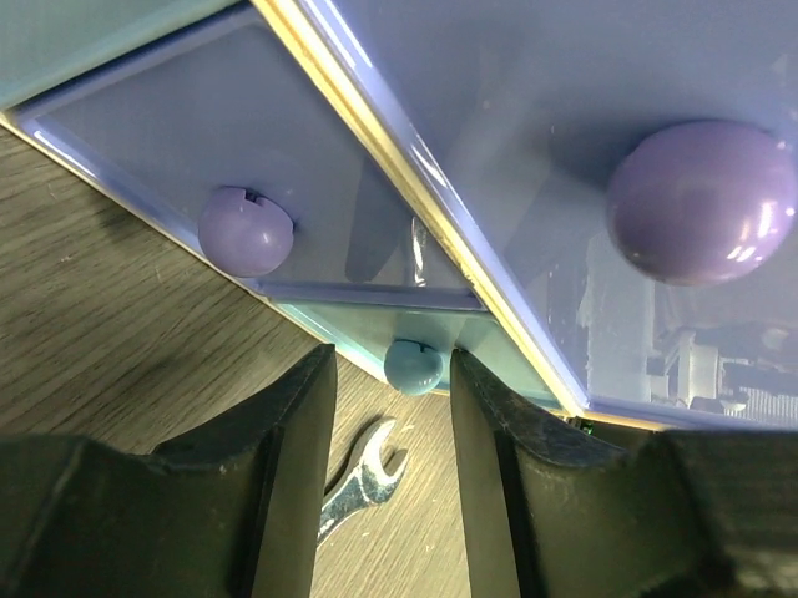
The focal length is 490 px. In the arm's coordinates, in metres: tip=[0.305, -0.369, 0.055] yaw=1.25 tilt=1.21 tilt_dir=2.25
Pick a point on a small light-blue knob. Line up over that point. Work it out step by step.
Small light-blue knob: pixel (412, 366)
Spot straight below the gripper: (392, 356)
Gap right in the picture: about 0.000 m
Gap up in the picture: about -0.002 m
Picture right, in the arm's axes = (cos(yaw), sin(yaw)) = (cos(1.25), sin(1.25)) = (0.315, 0.949)
Picture up, in the arm's axes = (-sin(yaw), cos(yaw)) = (-0.949, 0.315)
Move = gap right * picture right + gap up * picture up = 0.000 * (0.315, 0.949) + (-0.002) * (-0.949, 0.315) = (0.002, -0.001) m
New position = tip + move = (0.305, -0.369) + (0.002, -0.001) = (0.307, -0.370) m
Distance to move = sqrt(0.002^2 + (-0.001)^2) = 0.002 m
Lined up to begin with (within 0.02 m)? 0.002 < 0.02, so yes
